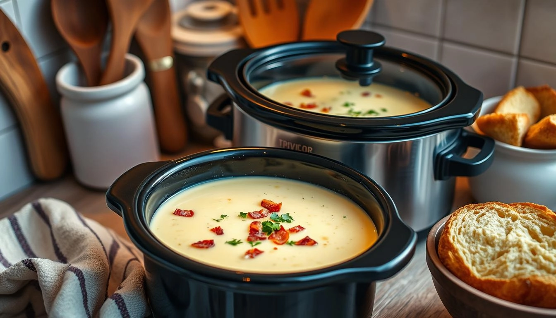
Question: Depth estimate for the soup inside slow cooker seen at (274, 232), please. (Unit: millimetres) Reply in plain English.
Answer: The z-distance from the camera to the soup inside slow cooker seen at (274, 232) is 955mm.

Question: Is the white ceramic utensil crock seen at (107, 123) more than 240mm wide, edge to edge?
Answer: no

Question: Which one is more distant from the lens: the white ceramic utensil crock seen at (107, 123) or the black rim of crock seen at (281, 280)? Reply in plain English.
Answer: Of the white ceramic utensil crock seen at (107, 123) and the black rim of crock seen at (281, 280), the more distant from the viewpoint is the white ceramic utensil crock.

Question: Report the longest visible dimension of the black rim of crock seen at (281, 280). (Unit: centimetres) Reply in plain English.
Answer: Measured along its longest side, the black rim of crock seen at (281, 280) is about 26.6cm.

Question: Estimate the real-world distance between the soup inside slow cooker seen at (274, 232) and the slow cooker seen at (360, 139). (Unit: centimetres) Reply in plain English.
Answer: The direct distance between the soup inside slow cooker seen at (274, 232) and the slow cooker seen at (360, 139) works out to 16.2cm.

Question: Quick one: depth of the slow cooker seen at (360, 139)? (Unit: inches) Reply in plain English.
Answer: In this image, the depth of the slow cooker seen at (360, 139) is roughly 41.2in.

